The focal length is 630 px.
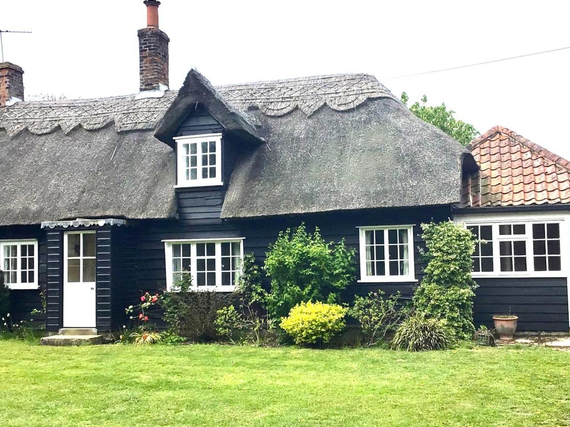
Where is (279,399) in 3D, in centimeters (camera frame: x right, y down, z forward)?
(-7, 233, 779)

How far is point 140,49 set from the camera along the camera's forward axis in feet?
59.9

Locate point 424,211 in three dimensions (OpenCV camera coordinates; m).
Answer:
(3.01, -0.03, 13.44)

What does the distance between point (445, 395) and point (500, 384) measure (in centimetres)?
104

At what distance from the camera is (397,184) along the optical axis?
13.3 m

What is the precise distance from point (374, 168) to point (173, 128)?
198 inches

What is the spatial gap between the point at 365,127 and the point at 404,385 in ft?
26.2

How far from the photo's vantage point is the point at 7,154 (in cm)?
1796

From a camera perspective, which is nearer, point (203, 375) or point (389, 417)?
point (389, 417)

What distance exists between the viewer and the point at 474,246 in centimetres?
1339

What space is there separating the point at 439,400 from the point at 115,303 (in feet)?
29.7

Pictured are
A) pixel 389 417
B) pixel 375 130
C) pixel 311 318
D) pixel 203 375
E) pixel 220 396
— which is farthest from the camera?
pixel 375 130

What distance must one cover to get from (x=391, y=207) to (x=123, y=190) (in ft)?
21.7

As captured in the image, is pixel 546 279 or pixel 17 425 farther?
pixel 546 279

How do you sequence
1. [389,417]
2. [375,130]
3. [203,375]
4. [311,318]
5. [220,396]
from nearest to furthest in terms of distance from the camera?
[389,417] < [220,396] < [203,375] < [311,318] < [375,130]

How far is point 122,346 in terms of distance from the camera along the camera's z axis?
13451 millimetres

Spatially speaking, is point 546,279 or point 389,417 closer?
point 389,417

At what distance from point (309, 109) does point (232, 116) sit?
7.74 ft

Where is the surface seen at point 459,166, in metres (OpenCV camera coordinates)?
(3.72, -0.99, 13.27)

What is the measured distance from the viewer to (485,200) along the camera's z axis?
45.4 ft

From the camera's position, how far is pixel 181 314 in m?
14.2

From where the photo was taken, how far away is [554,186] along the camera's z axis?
1353 cm

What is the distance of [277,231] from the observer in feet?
47.6
